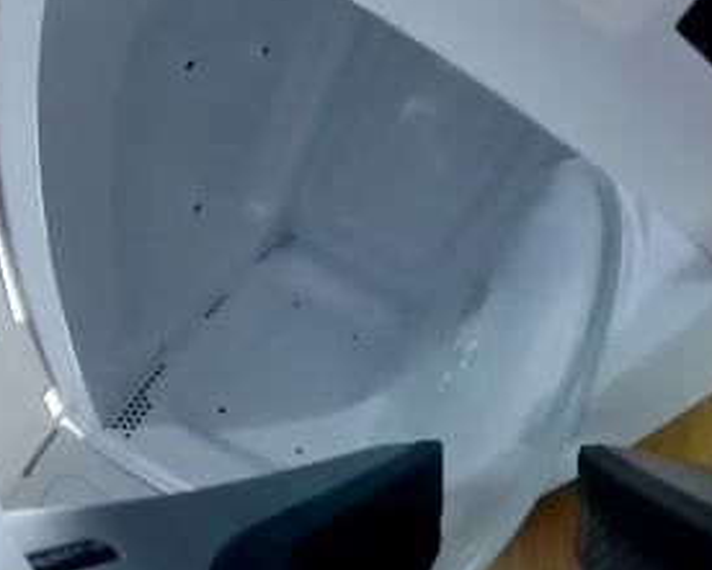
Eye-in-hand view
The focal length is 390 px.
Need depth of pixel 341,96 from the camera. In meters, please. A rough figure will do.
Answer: 0.30 meters.
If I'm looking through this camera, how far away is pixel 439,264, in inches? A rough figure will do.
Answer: 15 inches.
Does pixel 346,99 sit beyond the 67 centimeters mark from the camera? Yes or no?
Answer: No.
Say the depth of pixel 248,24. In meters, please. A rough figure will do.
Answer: 0.19 meters.
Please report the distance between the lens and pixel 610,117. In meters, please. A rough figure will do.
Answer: 0.05 meters.
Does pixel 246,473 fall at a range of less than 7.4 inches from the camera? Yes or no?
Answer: No.
